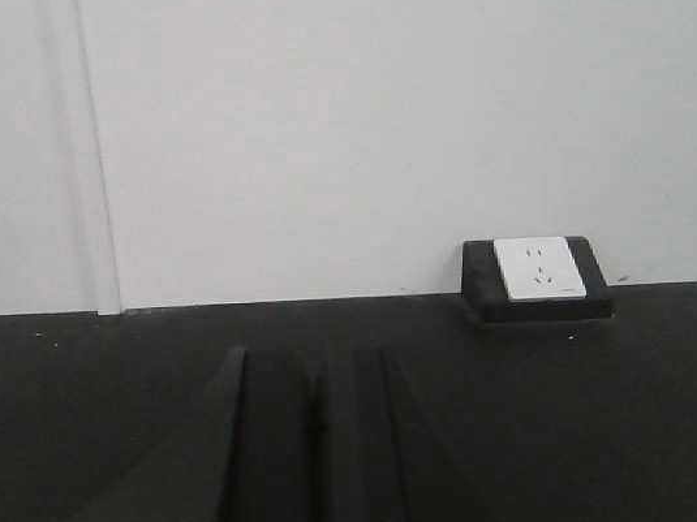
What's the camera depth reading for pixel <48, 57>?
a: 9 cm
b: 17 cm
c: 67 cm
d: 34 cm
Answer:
c
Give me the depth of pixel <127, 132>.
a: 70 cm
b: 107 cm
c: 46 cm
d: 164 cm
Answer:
a
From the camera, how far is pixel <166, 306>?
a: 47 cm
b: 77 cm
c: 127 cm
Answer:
b
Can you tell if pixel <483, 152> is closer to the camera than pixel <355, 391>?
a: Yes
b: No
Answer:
b
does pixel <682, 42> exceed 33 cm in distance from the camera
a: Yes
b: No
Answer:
a
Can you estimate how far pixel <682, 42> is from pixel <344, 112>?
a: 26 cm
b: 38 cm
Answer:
b
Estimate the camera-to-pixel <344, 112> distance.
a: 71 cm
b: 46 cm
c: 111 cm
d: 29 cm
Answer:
a
